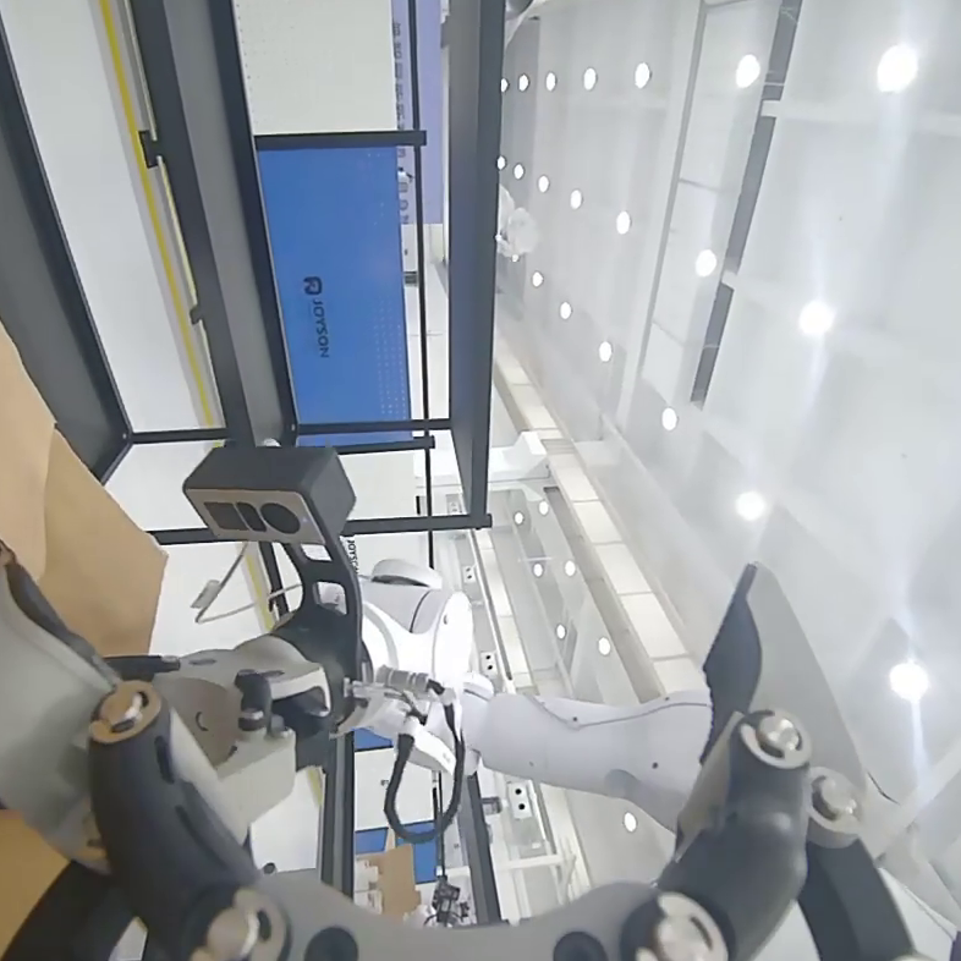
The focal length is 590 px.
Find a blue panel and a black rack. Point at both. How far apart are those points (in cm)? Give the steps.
Blue panel: pixel (347, 258), depth: about 267.7 cm
Black rack: pixel (473, 195), depth: about 71.4 cm
Difference in the image plane: about 103.7 cm
Depth difference = 267.7 - 71.4 = 196.3 cm
Straight-line distance = sqrt(difference in the image plane^2 + depth difference^2) = sqrt(103.7^2 + 196.3^2) = 222.0 cm
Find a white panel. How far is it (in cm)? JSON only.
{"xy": [308, 14], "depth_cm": 210.0}
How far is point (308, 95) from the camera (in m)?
2.272
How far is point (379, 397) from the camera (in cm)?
315.9
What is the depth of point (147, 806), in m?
0.069
